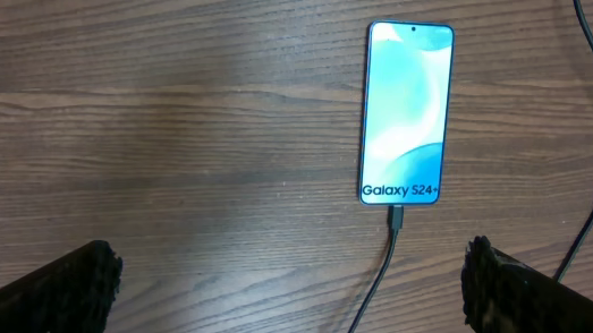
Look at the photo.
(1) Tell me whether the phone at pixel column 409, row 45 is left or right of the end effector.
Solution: It's right for the phone at pixel column 409, row 45.
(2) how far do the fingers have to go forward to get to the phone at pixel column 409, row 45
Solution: 23.8 centimeters.
